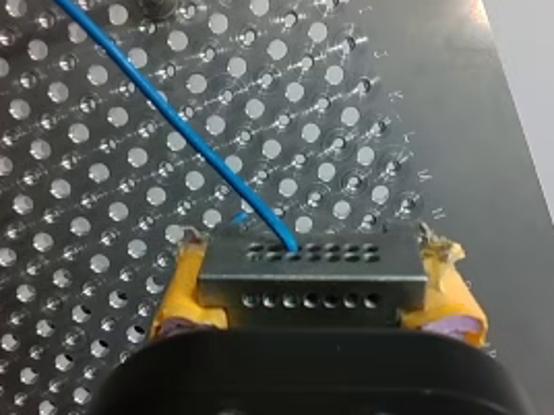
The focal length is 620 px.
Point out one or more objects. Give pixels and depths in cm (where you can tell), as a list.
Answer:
- blue cable (180, 124)
- connector (309, 269)
- table (1, 283): 34.5 cm

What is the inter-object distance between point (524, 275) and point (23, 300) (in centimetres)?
27.4

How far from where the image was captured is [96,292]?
13.54 inches

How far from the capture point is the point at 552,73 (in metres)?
0.335

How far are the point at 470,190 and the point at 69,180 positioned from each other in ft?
0.693

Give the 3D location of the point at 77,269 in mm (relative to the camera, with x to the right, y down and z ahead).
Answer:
(-107, 34, 342)

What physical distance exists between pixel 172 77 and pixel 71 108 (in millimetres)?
54

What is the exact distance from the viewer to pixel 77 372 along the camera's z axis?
353mm

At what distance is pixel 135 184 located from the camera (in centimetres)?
33.3

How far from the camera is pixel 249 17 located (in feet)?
1.035

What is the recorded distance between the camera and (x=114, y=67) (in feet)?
1.057

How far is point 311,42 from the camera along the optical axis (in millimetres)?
316

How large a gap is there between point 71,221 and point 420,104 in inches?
7.61

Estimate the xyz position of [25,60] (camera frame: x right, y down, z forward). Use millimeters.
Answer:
(-125, -73, 324)

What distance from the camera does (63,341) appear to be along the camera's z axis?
1.148 feet
